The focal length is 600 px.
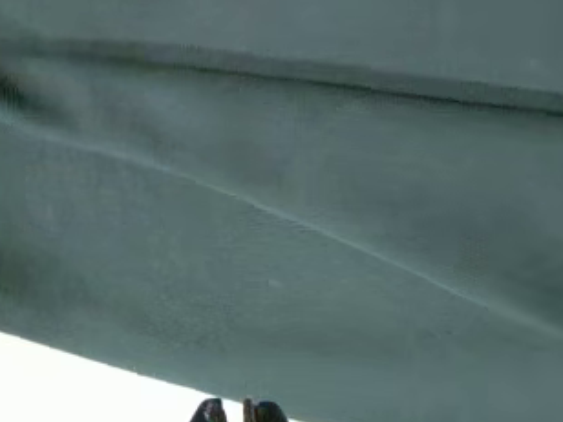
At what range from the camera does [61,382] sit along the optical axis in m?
0.250

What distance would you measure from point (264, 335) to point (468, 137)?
0.305 ft

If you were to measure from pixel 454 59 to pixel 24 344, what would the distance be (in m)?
0.206

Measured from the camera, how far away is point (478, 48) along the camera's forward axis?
157 millimetres

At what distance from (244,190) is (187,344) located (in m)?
0.065

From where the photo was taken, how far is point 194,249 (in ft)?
0.661

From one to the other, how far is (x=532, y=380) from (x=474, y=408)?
0.020 metres

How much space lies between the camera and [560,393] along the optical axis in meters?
0.178

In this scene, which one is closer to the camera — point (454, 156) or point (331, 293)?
point (454, 156)

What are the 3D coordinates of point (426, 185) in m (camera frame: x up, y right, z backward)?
(0.007, 0.041, -0.172)

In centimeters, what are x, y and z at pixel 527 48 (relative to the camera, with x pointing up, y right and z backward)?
(4.1, 6.2, -15.3)

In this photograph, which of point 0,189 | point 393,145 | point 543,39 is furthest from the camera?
point 0,189

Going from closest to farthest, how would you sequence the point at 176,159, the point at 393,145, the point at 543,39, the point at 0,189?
1. the point at 543,39
2. the point at 393,145
3. the point at 176,159
4. the point at 0,189

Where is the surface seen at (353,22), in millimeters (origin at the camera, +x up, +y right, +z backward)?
(52, 20, -165)

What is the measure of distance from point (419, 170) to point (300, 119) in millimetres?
38

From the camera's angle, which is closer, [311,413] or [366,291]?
[366,291]

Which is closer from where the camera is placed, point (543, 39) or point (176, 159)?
point (543, 39)

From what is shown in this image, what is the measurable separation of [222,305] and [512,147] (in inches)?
4.15

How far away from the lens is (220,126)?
0.615 feet

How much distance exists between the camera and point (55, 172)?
0.214 metres

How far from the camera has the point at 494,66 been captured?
0.515 ft

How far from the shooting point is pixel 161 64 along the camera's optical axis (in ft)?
0.616

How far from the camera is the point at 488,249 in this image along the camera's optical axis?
172 mm
